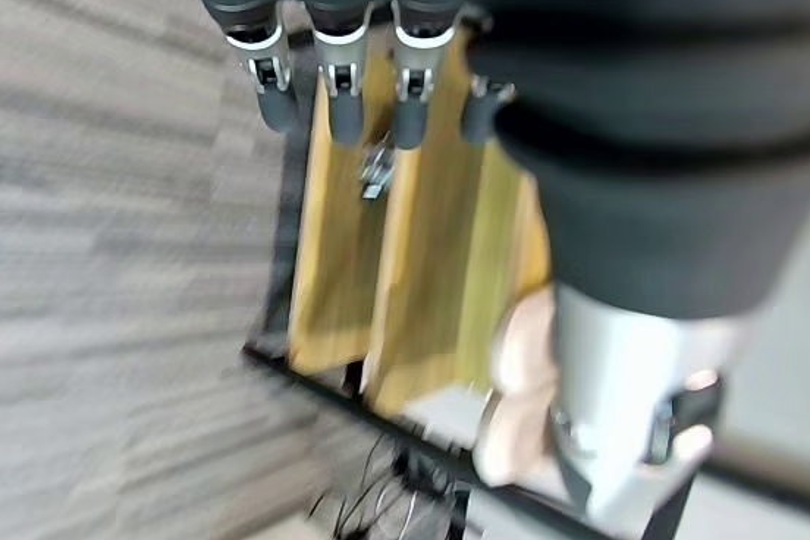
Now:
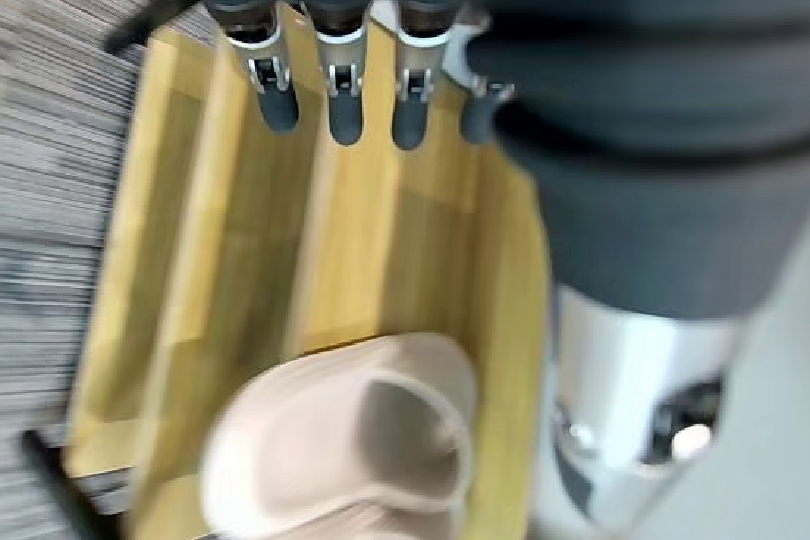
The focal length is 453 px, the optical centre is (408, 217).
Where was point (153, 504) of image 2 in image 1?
[382, 384]
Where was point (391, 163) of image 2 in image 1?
hidden
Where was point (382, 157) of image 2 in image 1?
hidden
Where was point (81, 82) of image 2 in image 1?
hidden
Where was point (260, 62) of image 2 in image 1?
on the gripper
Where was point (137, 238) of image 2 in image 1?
[321, 207]
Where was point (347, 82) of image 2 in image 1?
on the gripper
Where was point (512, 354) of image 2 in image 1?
hidden
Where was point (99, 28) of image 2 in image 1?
hidden
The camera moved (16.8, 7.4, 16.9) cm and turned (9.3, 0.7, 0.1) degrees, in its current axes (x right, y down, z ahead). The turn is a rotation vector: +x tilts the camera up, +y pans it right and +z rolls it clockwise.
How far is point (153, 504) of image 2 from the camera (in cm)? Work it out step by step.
Match in image 1: (382, 384)
Lens distortion: small
With the camera's turn undone = (382, 384) rotated by (-9.3, -0.7, -0.1) degrees = (375, 474)
Disparity in x = 375 − 153 = 222 px
Pixels from centre = 375 − 408 = -33 px
Depth = (focal length × move right − pixels from centre × move ahead) ÷ disparity = (453 × 16.8 − (-33) × 16.9) ÷ 222 = (7610.4 − (-557.7)) ÷ 222 = 8168.1 ÷ 222 = 36.8 cm
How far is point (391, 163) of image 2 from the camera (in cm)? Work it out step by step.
Match in image 1: hidden, so can't triangulate
Depth ≈ 35.0 cm
